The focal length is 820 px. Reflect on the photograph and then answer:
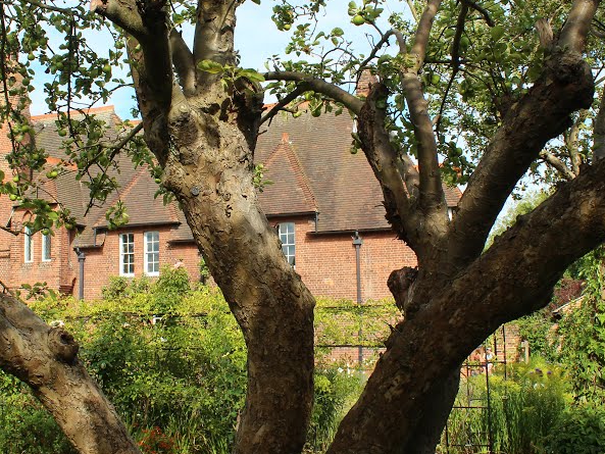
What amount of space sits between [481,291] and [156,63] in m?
1.73

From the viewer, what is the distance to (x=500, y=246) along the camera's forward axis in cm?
344

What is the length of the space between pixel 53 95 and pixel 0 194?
1432mm

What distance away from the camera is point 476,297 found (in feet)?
11.3

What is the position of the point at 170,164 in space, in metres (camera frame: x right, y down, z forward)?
(-0.63, -0.30, 3.88)

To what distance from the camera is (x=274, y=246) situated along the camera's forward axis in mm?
3784

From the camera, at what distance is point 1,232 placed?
33641 mm

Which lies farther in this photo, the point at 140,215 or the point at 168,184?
the point at 140,215

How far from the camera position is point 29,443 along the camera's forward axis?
40.1 feet

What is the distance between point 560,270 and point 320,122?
29.7 meters

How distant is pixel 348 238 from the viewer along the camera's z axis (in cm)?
2897

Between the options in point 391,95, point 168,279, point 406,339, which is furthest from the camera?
point 168,279

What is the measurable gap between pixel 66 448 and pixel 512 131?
10249 mm

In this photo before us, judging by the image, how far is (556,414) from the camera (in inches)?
464

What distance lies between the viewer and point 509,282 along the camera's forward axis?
11.1ft

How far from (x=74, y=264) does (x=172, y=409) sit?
22329 millimetres

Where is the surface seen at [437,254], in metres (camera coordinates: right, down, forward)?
(0.69, 0.14, 4.26)

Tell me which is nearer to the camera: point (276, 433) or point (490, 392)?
point (276, 433)

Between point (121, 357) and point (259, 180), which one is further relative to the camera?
point (121, 357)

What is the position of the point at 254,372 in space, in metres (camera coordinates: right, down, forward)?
(-0.22, 0.67, 3.77)

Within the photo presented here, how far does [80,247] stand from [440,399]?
1193 inches

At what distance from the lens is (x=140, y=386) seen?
1242 cm

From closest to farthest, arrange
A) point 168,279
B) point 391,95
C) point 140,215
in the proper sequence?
point 391,95 < point 168,279 < point 140,215
